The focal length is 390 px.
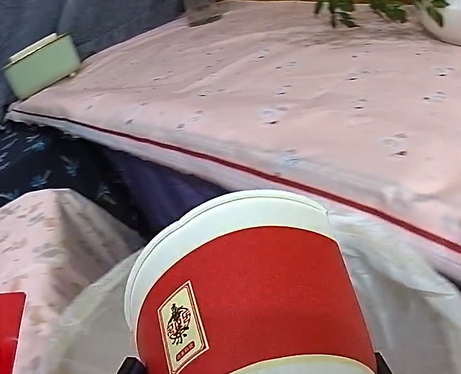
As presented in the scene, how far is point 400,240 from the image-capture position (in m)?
0.217

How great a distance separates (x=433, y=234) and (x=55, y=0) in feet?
3.722

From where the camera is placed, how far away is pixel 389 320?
225mm

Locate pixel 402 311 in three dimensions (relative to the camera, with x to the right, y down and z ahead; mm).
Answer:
(104, 72, 211)

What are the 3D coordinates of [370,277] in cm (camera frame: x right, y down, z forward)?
(8.9, 5.6, 23.4)

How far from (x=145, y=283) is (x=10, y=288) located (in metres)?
0.268

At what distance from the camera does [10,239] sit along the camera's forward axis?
391 mm

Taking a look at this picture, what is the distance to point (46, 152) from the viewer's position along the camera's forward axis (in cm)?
78.6

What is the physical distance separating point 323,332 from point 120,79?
0.706 metres

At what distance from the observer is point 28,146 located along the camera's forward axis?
79.6 centimetres

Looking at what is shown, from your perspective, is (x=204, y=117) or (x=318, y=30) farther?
(x=318, y=30)

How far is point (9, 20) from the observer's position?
2.956ft

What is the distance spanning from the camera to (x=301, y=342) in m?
0.084

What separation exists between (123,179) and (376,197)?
76.1 centimetres

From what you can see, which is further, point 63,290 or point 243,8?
point 243,8

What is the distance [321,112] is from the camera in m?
0.354
